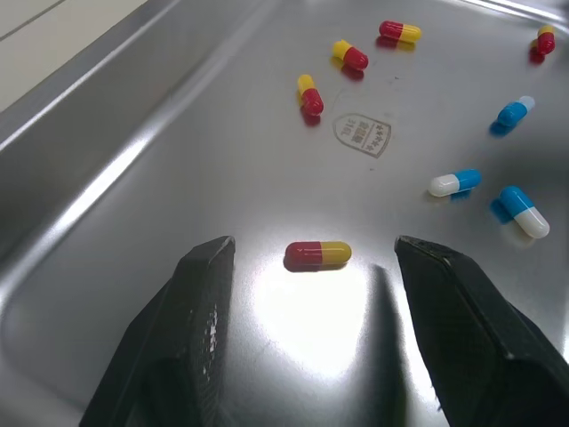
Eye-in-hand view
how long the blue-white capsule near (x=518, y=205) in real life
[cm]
2.1cm

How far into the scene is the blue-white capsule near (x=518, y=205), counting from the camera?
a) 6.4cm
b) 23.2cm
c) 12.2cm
c)

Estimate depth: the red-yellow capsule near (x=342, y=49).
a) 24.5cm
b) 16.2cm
b)

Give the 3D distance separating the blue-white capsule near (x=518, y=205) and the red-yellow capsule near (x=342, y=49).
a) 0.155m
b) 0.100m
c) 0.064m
b)

